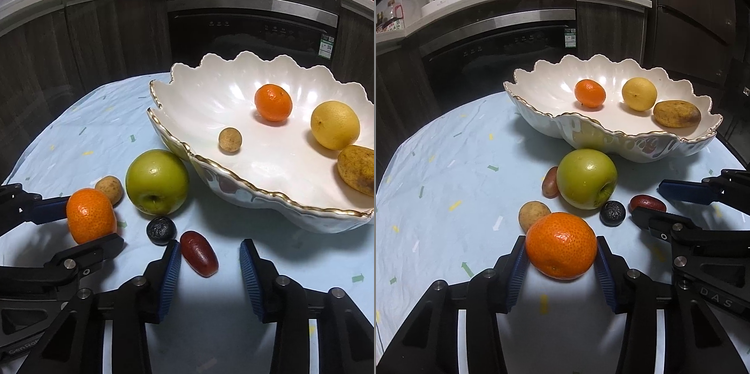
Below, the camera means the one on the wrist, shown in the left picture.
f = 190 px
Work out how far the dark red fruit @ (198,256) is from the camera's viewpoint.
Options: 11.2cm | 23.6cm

11.2cm

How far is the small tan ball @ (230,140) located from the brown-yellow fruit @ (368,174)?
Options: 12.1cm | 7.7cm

12.1cm

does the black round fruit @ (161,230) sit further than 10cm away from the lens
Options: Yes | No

Yes

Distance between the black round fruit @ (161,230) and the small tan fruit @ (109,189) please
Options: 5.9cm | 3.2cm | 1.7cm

5.9cm

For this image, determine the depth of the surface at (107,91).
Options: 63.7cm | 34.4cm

34.4cm

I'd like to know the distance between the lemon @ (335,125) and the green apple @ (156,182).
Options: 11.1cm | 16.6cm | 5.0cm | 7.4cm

16.6cm

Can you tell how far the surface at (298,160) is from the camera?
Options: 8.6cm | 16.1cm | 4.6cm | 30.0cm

16.1cm

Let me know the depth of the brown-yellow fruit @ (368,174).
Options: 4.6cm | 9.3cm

9.3cm

